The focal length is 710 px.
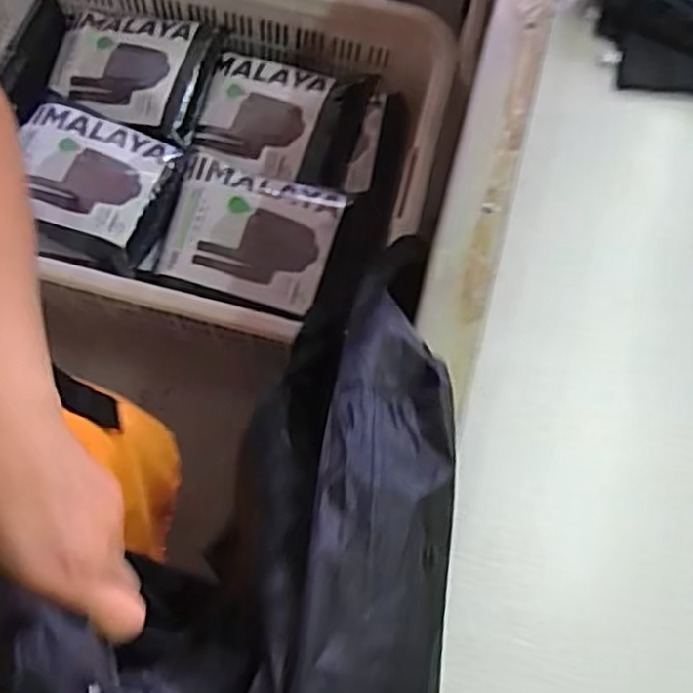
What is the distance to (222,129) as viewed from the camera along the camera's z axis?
117.8cm

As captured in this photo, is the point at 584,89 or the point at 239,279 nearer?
the point at 584,89

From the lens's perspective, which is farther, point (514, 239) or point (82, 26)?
point (82, 26)

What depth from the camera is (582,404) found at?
56.1 centimetres

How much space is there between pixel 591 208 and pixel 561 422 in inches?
7.13

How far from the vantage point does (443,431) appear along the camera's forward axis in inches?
19.83

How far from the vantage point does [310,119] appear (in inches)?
46.51

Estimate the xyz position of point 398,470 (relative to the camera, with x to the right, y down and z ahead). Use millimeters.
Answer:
(33, 82, 469)

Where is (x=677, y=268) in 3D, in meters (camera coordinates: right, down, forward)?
(0.262, -0.061, 0.603)

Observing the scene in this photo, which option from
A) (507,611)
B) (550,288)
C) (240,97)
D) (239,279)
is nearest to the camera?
(507,611)

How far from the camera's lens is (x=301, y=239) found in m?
1.07

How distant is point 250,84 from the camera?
1.19 metres

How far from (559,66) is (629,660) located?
47.6 centimetres

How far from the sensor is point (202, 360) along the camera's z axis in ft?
4.11

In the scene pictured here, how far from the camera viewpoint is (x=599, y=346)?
1.896 ft

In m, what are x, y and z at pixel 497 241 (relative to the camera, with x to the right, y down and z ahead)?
(0.119, -0.084, 0.592)

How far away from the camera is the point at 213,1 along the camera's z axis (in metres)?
1.18

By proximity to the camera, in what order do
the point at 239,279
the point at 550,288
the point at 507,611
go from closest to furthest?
the point at 507,611
the point at 550,288
the point at 239,279

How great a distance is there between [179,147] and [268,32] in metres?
0.26

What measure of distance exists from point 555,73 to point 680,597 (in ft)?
1.41

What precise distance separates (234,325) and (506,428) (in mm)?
542

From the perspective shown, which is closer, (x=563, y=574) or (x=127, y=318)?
(x=563, y=574)

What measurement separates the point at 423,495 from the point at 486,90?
0.36 meters
